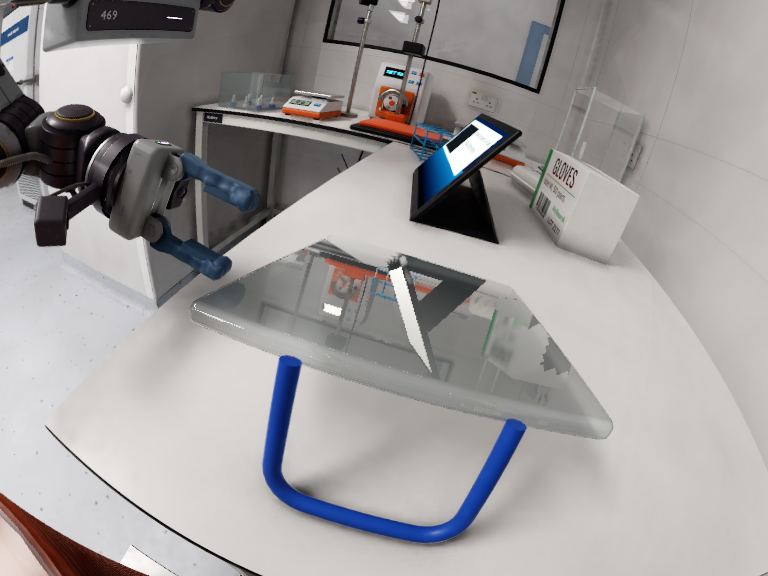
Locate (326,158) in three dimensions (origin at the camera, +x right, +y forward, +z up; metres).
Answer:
(-0.339, 1.899, 0.764)

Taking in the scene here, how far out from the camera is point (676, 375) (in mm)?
314

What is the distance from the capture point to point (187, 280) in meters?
1.526

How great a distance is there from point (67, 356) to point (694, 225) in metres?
2.185

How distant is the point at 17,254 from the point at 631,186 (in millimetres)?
3335

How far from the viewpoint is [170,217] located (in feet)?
4.148

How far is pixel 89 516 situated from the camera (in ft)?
1.981

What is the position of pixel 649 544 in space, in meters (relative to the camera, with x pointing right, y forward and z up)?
(0.190, 0.141, -0.183)

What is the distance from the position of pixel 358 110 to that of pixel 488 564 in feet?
6.147

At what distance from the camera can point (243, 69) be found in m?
1.328

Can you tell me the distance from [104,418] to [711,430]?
56.5 centimetres

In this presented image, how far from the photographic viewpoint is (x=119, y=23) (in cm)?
31.9

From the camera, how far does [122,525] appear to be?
2.092 feet

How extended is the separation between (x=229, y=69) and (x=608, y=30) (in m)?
1.828

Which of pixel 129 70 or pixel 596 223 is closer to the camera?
pixel 596 223

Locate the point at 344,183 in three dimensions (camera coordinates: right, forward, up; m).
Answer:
(-0.068, 0.569, 0.181)

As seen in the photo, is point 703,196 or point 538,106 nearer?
point 703,196

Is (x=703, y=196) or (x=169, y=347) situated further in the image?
(x=703, y=196)

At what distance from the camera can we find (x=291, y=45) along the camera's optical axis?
1565 mm

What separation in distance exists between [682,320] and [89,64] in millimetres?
1973

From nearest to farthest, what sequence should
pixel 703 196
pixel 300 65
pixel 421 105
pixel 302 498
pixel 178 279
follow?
pixel 302 498
pixel 703 196
pixel 421 105
pixel 178 279
pixel 300 65

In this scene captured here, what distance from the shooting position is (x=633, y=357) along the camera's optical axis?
32.7 cm

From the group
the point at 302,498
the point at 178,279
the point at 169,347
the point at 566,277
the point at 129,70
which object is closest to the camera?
the point at 302,498
